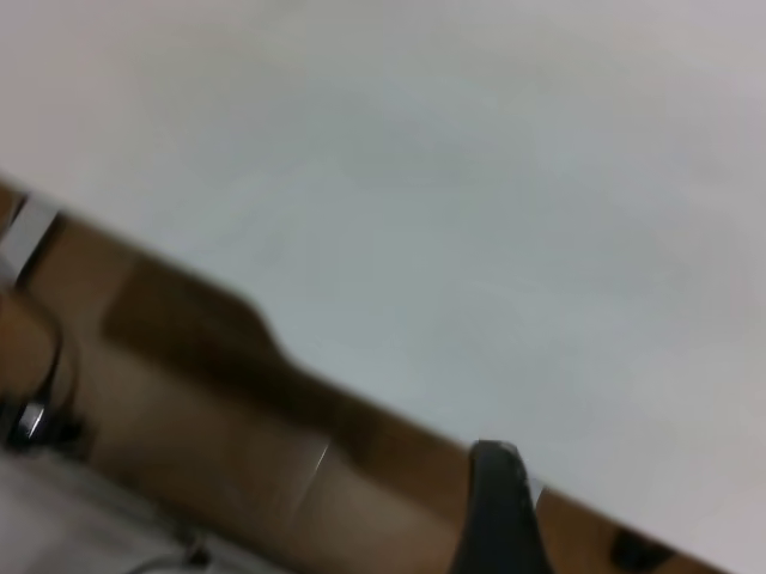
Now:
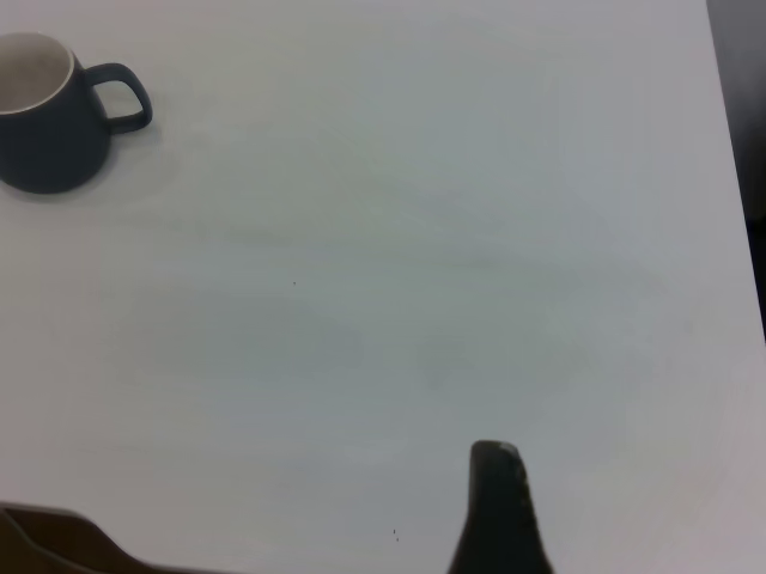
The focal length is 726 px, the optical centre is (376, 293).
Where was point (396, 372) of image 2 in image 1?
[580, 265]
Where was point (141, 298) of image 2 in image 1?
[351, 117]
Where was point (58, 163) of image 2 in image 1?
out of view
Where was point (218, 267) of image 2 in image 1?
[431, 105]
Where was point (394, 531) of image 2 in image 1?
[531, 415]
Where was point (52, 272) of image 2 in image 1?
[274, 67]
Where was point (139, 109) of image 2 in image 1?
out of view
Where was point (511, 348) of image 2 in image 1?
[711, 276]
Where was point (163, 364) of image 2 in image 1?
[356, 189]
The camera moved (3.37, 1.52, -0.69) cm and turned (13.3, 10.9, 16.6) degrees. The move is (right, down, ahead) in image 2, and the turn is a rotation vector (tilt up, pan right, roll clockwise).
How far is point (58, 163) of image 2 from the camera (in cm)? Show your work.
Match in image 1: out of view, so can't triangulate
Depth ≈ 52.5 cm
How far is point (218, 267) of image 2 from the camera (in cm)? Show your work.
Match in image 1: (431, 105)
Lens distortion: small
Without the rotation = (431, 105) rotated by (-13.3, -10.9, -16.6) degrees = (263, 287)
Shift in x = 263 - 218 = 45 px
Pixels from centre = 263 - 376 = -113 px
Depth = (focal length · move right - pixels from centre · move ahead) / shift = (726 · 3.37 - (-113) · (-0.69)) / 45 = (2446.62 - 77.97) / 45 = 2368.65 / 45 = 52.6 cm
